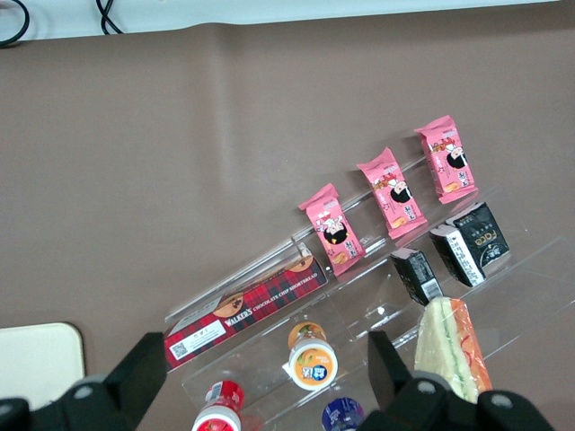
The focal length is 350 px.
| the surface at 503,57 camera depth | 0.571 m |
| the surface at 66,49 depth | 0.549 m |
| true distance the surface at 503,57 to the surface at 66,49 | 0.715 m |
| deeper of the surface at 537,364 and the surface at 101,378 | The surface at 537,364 |
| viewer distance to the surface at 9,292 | 0.544 m |
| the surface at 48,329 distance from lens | 0.543 m |
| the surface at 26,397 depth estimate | 0.539 m |
